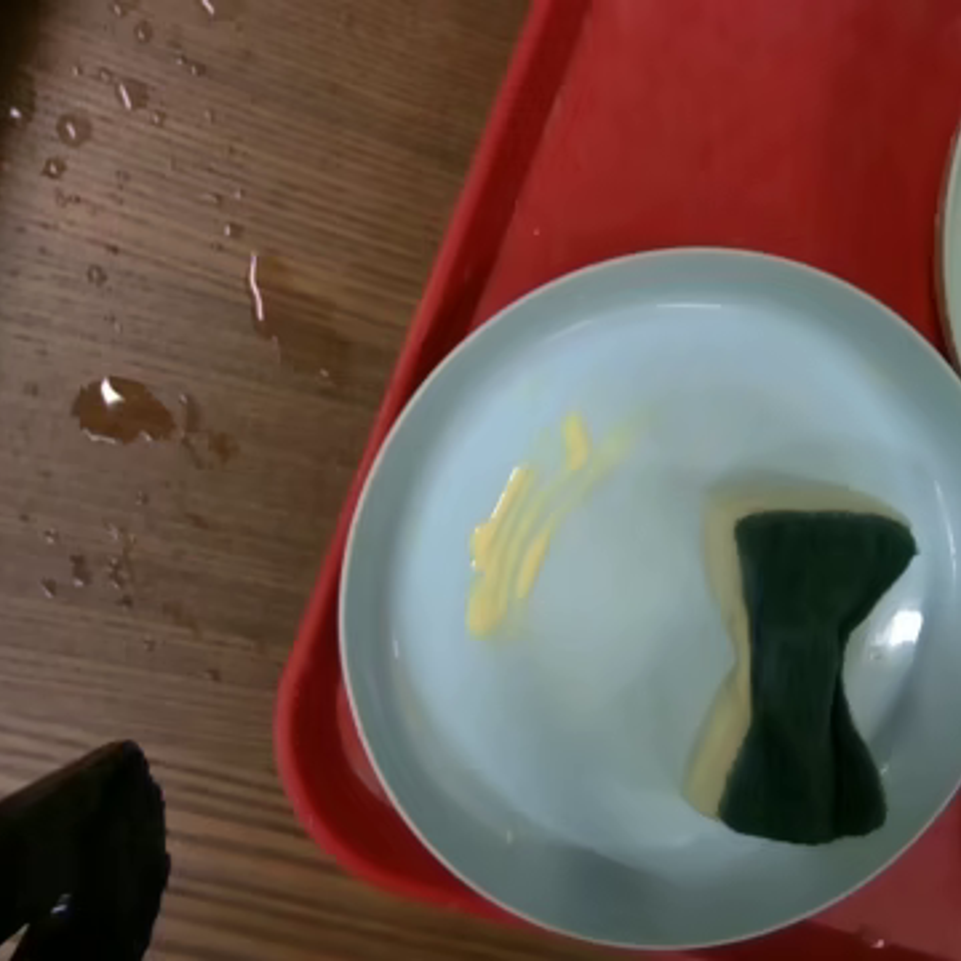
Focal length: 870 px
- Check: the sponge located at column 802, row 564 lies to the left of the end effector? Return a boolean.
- False
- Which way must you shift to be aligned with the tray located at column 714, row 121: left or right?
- Right
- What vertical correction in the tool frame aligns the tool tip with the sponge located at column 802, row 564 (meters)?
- 0.043 meters down
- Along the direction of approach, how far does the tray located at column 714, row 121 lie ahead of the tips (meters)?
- 0.185 meters
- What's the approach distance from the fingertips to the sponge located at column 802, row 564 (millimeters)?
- 117 millimeters
